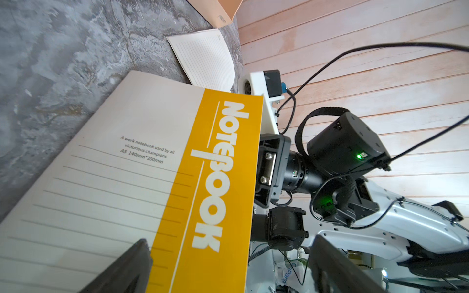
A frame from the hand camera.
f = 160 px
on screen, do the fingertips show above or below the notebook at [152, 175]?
Below
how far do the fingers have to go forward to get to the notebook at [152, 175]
39 millimetres
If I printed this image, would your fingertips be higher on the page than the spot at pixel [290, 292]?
Yes
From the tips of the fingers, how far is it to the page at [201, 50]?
298 millimetres
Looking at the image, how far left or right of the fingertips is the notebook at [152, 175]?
58 millimetres to the left
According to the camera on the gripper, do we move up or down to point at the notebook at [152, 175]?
Up
